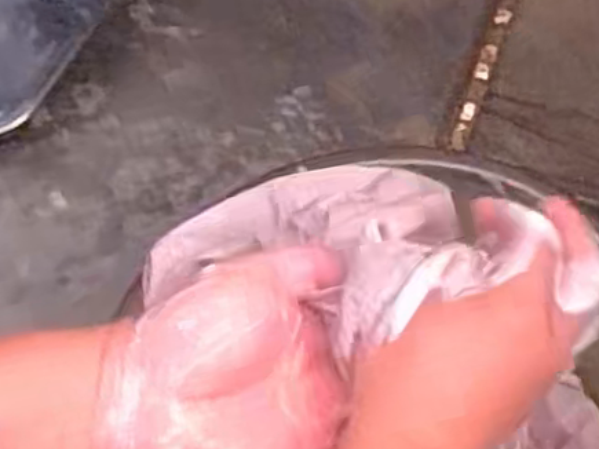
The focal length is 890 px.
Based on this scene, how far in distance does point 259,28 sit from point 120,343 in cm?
52.2

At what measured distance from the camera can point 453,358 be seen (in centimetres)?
34.3

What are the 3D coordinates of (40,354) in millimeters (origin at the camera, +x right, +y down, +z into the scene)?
(-94, 49, 356)

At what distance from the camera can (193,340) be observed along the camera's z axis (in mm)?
359

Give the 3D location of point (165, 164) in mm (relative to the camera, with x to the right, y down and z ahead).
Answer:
(-104, -48, 767)

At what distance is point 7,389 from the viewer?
1.142 ft

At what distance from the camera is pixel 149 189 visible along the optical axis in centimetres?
76.1

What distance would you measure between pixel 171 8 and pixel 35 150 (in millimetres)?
181

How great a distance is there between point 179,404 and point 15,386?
0.06 metres

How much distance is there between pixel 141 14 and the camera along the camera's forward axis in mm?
856

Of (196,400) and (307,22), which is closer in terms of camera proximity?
(196,400)

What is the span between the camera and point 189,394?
0.36m

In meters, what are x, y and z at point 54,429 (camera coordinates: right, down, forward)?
(-0.087, 0.075, 0.348)

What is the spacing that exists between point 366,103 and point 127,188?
208 millimetres

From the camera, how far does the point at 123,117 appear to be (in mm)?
796

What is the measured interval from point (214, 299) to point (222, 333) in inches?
0.55

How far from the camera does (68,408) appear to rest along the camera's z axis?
13.78 inches

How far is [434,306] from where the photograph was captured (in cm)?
35.1

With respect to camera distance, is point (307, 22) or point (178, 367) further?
point (307, 22)

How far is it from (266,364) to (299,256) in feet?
0.16
